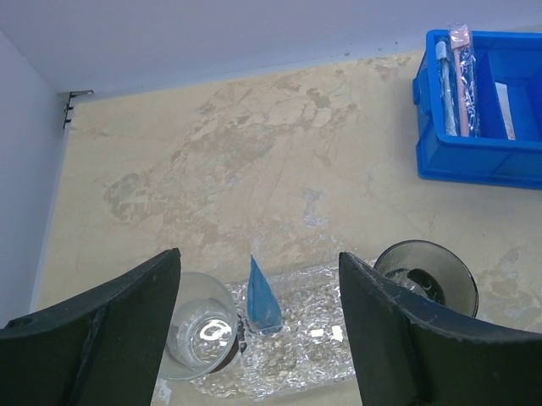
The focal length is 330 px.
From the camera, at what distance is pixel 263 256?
40.0cm

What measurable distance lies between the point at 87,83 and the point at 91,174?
194 millimetres

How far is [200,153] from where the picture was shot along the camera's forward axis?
480 mm

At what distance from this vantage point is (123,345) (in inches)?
3.63

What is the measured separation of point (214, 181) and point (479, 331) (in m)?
0.416

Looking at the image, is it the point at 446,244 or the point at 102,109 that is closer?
the point at 446,244

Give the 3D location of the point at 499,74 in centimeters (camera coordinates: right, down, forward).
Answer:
(33.3, -19.7, 48.8)

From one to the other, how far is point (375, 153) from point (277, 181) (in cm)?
14.4

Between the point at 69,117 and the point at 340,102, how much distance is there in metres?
0.445

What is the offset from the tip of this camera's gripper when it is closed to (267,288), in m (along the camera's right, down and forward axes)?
(0.001, 0.045, 0.126)

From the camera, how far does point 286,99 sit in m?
0.521

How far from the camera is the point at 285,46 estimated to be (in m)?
0.555

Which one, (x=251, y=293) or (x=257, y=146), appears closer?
(x=251, y=293)

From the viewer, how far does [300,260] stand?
396 millimetres

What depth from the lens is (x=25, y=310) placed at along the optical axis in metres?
0.398

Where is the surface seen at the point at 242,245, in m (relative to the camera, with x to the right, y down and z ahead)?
(-0.042, 0.050, 0.408)

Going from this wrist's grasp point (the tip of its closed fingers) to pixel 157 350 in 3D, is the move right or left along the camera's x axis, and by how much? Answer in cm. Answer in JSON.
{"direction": "left", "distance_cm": 3.5}

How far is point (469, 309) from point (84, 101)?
24.29 inches

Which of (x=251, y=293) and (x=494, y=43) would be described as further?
(x=494, y=43)

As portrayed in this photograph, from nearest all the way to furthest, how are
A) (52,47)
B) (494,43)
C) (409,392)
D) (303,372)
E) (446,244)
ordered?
(409,392)
(303,372)
(446,244)
(494,43)
(52,47)

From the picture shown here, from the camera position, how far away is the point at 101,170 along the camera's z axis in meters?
0.476

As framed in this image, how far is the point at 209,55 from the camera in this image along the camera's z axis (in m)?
0.547

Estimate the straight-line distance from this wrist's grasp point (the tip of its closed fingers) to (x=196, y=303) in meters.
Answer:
0.195

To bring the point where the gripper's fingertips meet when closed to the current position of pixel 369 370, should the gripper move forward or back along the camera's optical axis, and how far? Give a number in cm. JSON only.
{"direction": "back", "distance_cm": 4.7}

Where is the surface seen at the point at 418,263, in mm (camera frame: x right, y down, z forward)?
(130, 53, 301)

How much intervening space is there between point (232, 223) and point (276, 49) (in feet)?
1.057

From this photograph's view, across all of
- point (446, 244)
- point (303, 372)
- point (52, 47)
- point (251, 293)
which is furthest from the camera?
point (52, 47)
